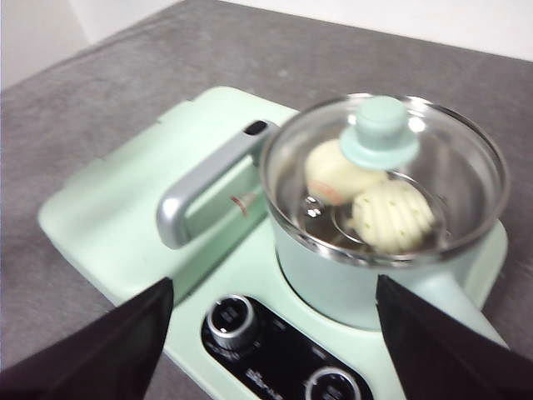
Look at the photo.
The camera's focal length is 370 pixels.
### In which direction, right or left, would the lid knob travel across the frame if it were brought toward the middle?
left

### Which way, left or right, would I slide the gripper in a photo edit to move it away from the lid knob?
left

### Seen from the wrist camera, should the robot steer its gripper left or right to approach the smooth cream-white bun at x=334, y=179?
right

